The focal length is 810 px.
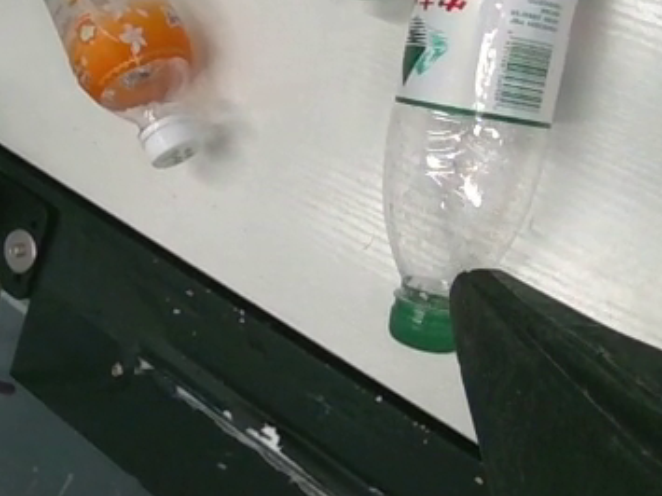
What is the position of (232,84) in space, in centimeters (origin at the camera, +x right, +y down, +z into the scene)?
(-5.4, -8.9, 43.3)

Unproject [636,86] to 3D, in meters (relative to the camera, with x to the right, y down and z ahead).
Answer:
(0.123, -0.066, 0.339)

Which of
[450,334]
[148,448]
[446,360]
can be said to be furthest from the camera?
[148,448]

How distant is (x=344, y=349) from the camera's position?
416mm

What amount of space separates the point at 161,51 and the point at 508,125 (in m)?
0.185

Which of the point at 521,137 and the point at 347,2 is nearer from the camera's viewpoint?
the point at 521,137

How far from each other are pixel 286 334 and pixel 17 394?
0.722 feet

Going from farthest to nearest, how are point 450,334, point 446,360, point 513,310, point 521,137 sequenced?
point 446,360, point 450,334, point 521,137, point 513,310

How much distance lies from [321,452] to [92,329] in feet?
0.550

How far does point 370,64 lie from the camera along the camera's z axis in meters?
0.393

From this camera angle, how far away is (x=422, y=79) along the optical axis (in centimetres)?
31.7

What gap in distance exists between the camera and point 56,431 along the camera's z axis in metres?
0.519

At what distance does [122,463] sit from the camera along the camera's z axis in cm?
49.3

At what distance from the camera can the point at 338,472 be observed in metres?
0.423

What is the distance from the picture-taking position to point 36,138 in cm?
51.1

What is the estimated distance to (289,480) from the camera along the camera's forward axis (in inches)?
17.10

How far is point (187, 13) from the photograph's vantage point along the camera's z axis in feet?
1.449

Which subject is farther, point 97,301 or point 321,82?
point 97,301

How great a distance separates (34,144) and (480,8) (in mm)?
328

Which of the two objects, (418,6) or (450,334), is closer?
(418,6)

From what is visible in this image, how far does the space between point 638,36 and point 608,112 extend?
3.3 centimetres

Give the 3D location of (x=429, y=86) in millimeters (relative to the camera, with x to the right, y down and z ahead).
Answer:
(38, -63, 316)

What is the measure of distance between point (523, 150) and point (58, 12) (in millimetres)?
253
